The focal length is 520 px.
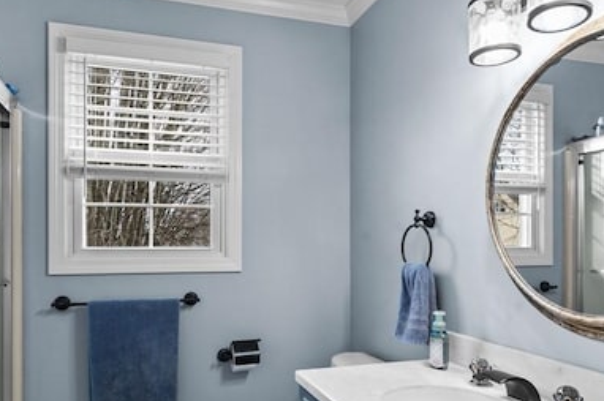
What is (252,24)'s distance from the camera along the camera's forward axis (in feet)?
8.33

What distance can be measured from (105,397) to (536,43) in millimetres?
2021

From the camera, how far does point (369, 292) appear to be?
2.38 metres

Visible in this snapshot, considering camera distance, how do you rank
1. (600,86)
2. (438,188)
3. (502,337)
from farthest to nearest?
(438,188), (502,337), (600,86)

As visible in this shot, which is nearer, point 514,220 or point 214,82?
point 514,220

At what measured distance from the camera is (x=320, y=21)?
265 cm

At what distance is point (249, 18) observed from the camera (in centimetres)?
254

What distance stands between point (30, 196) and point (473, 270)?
5.75 ft

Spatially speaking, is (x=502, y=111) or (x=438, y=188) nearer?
(x=502, y=111)

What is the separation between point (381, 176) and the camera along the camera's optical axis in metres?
2.31

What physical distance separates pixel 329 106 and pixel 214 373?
1.40 meters

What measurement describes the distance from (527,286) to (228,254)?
1350mm

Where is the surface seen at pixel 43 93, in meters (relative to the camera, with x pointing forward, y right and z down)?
(2.21, -1.07, -0.44)

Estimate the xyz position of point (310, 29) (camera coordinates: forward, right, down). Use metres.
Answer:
(2.64, 0.04, -0.83)

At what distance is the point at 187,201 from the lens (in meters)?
2.41

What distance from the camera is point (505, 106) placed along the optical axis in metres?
1.59

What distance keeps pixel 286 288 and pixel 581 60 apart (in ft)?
5.11

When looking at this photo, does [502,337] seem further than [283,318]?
No

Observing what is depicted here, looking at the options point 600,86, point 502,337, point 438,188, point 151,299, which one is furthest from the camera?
point 151,299

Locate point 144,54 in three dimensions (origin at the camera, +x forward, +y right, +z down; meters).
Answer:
(2.35, -0.69, -0.63)

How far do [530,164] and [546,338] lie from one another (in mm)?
482

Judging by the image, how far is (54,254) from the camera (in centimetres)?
214

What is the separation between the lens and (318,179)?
2.58 metres
